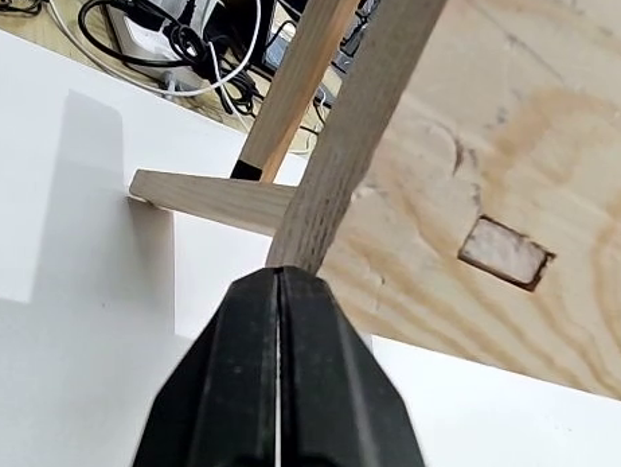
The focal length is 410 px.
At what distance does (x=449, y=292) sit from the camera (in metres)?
0.112

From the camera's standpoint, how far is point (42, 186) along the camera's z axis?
0.787ft

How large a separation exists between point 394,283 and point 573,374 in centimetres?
7.9

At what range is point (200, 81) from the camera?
48.9 centimetres

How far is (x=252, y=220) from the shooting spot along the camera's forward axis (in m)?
0.139

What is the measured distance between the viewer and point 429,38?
0.095 metres

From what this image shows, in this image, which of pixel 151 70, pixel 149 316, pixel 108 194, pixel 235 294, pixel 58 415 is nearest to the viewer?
pixel 235 294

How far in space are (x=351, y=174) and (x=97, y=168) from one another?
245 millimetres

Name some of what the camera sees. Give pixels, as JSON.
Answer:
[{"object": "crossbar", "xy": [211, 198]}]

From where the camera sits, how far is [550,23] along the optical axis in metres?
0.105

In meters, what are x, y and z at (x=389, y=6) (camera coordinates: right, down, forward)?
(0.019, -0.057, 0.110)

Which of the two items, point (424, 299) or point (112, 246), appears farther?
point (112, 246)

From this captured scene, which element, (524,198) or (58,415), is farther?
(58,415)

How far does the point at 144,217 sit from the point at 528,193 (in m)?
0.240

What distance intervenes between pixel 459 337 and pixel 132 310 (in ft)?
0.575

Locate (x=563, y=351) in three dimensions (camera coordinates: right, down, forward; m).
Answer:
(0.080, 0.038, 0.133)

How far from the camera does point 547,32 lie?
105mm

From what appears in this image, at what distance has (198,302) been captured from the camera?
0.841ft
